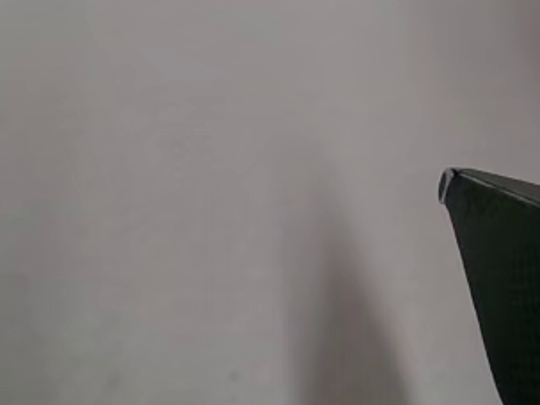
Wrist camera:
Input: I'd like the distance from the camera to the spot at pixel (302, 15).
Output: 170 mm
Input: Let me know the depth of the spot at pixel (274, 293).
Output: 125 mm
Input: Estimate the camera's range to the spot at pixel (262, 151).
Output: 143 mm
Input: Is the spot at pixel (212, 118) less than 80 mm out from the lens?
Output: nope
Input: Find the depth of the spot at pixel (309, 71).
Output: 159 mm
Input: is the spot at pixel (217, 260) behind the spot at pixel (103, 13) depth-wise
Output: nope
Input: The spot at pixel (217, 260) from the spot at pixel (212, 118), distance?
Output: 34 mm
